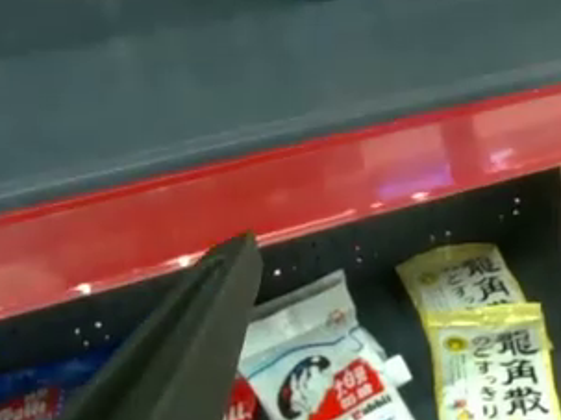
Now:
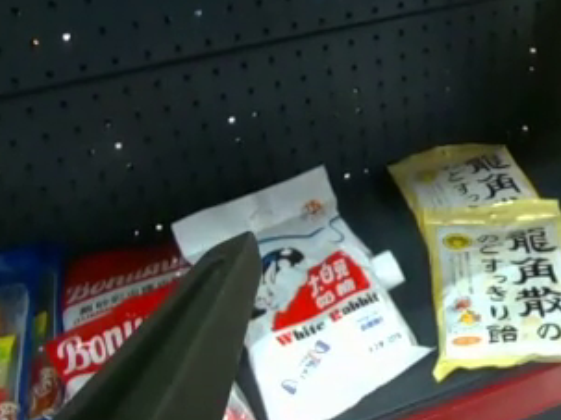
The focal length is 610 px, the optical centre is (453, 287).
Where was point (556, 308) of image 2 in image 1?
[536, 406]
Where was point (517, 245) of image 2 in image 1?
[505, 347]
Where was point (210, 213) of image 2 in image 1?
[252, 327]
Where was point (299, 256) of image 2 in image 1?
[325, 362]
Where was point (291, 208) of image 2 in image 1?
[318, 317]
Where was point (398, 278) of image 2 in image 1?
[407, 377]
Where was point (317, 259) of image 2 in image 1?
[341, 366]
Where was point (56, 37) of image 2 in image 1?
hidden
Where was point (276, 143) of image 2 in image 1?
[304, 256]
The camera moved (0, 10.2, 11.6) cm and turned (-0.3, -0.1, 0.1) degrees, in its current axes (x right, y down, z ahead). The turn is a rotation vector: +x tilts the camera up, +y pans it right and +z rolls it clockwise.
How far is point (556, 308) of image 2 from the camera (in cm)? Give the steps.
In image 1: (536, 406)
Lens distortion: small
With the camera's turn undone = (536, 406) rotated by (0.3, 0.1, -0.1) degrees = (537, 403)
Shift in y = 403 - 308 = 95 px
Pixels from centre = 403 - 287 = 116 px
Depth = (focal length × move down - pixels from centre × move ahead) / shift = (610 × 10.2 - 116 × 11.6) / 95 = (6222 - 1345.6) / 95 = 4876.4 / 95 = 51.3 cm
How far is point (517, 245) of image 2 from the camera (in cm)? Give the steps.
In image 1: (505, 347)
Lens distortion: small
With the camera's turn undone = (505, 347) rotated by (0.3, 0.1, -0.1) degrees = (506, 344)
Shift in y = 344 - 245 = 99 px
Pixels from centre = 344 - 287 = 57 px
Depth = (focal length × move down - pixels from centre × move ahead) / shift = (610 × 10.2 - 57 × 11.6) / 99 = (6222 - 661.2) / 99 = 5560.8 / 99 = 56.2 cm
